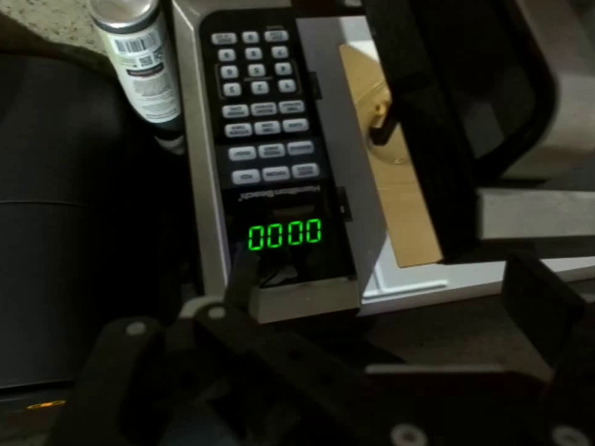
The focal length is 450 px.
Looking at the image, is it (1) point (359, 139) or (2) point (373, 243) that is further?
(1) point (359, 139)

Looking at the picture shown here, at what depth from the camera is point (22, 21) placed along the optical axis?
36.7 centimetres

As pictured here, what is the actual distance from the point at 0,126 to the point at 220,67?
6.95 inches

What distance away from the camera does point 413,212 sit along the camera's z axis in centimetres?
32.6

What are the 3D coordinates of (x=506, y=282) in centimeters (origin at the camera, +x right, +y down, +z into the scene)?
(7.3, 2.1, 15.8)

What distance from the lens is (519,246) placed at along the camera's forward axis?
0.614 ft

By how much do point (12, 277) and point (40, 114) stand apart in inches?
5.17

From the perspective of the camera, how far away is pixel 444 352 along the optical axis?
615 mm

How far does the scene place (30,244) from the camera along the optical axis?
12.63 inches

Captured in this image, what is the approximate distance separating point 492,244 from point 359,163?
170 mm

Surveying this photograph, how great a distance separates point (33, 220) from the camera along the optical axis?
12.84 inches

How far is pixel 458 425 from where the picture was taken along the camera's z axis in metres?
0.081

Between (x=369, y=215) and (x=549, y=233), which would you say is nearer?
(x=549, y=233)

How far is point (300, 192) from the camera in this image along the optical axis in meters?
0.282

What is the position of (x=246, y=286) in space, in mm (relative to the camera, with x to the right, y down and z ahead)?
(-14, 18, 130)

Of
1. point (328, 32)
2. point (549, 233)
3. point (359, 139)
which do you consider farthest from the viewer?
point (328, 32)

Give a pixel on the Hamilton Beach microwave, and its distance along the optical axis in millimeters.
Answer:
(270, 149), 291 millimeters

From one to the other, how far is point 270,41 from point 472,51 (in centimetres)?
18.4
